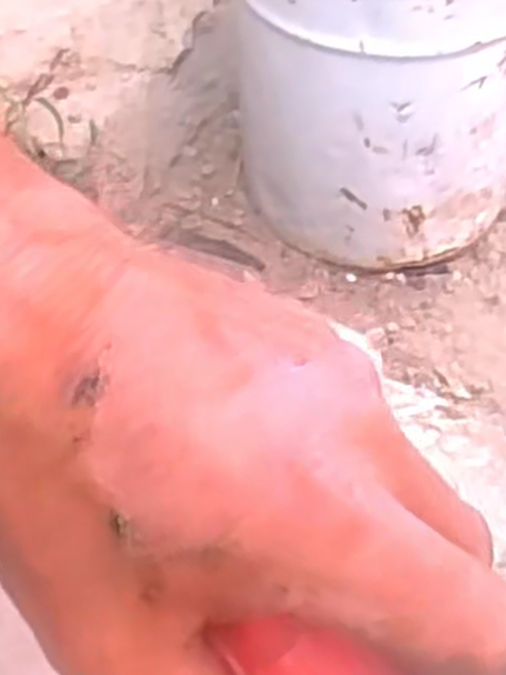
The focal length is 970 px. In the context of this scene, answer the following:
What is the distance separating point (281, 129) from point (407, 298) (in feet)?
0.699

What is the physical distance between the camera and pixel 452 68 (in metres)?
0.756

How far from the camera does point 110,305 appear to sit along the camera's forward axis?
0.670ft

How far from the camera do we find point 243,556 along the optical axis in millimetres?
188

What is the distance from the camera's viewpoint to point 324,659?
0.729ft

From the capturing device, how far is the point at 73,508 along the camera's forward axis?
191mm

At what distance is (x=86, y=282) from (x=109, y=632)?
0.232 ft

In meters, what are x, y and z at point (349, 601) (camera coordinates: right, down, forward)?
(0.018, 0.049, 0.189)

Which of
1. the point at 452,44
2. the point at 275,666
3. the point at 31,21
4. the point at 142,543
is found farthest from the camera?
the point at 31,21

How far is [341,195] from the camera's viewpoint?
0.879 m

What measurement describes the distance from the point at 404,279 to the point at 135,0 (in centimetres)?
39.4

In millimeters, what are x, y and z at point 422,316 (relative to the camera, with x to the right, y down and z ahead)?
(162, -21, 945)

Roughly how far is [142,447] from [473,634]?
0.073 metres

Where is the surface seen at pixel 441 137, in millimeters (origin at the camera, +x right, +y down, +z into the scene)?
(160, -169, 818)

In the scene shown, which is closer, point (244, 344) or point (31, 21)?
point (244, 344)

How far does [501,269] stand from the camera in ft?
3.233

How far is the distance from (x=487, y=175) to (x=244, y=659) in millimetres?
731

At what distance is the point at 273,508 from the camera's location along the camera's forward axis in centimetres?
18.7

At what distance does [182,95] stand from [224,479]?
0.867 metres

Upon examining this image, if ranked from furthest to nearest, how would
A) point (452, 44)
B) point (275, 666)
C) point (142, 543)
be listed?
point (452, 44) > point (275, 666) > point (142, 543)

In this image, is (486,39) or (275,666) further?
(486,39)

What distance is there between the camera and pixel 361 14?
71.7cm
